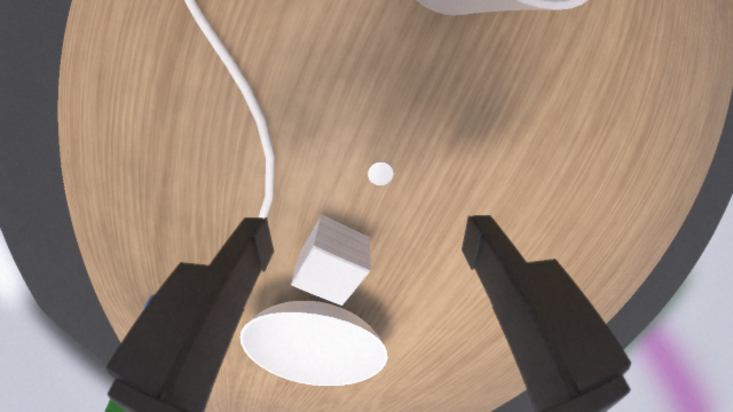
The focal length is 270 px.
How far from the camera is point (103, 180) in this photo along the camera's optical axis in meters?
0.185

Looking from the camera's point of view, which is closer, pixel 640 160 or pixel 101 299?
pixel 640 160

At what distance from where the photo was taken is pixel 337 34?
145mm

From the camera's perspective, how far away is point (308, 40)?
146 millimetres

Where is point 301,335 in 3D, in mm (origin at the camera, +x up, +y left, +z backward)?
(-152, 76, -280)

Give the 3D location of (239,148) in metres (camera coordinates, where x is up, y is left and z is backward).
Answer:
(0.043, 0.094, -0.180)

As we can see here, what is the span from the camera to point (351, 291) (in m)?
0.189

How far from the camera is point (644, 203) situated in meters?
0.209

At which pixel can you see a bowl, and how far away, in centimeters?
(314, 343), 28.7 centimeters

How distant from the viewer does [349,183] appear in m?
0.195

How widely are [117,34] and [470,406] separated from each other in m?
0.826

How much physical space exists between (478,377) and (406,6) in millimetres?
511

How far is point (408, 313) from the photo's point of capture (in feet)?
0.875

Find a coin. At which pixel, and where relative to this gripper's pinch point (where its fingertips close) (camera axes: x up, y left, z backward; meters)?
(380, 173), offset (0.036, -0.010, -0.078)

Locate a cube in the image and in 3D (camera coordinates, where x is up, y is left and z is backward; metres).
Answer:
(332, 261), at (-0.037, 0.023, -0.175)

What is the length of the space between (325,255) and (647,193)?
1.272 ft

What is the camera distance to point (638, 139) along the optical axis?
0.562ft

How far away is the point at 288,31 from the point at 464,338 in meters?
0.369

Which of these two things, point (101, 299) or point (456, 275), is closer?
point (456, 275)
